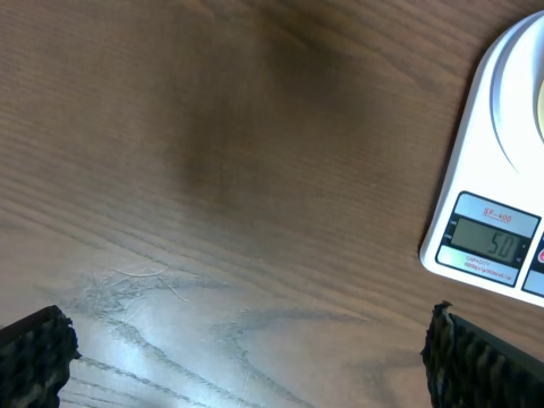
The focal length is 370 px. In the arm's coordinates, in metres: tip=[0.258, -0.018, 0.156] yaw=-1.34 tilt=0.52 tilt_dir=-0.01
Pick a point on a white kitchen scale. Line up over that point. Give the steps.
White kitchen scale: at (519, 236)
Where the gripper would land: (219, 262)
Error right in the image ≈ 0.216 m
Error up in the image ≈ 0.020 m
Image right, in the arm's axes = (cos(yaw), sin(yaw)) = (cos(-1.34), sin(-1.34)) = (0.229, -0.973)
Image up, in the arm's axes = (-sin(yaw), cos(yaw)) = (0.973, 0.229)
Move = error right × image right + error up × image up = 0.216 × (0.229, -0.973) + 0.020 × (0.973, 0.229) = (0.069, -0.206) m
Target = tip + move = (0.258, -0.018) + (0.069, -0.206) = (0.327, -0.224) m
Distance to move = √(0.069² + (-0.206)²) = 0.217 m
Lined up already (within 0.02 m)? 0.217 ≥ 0.02, so no
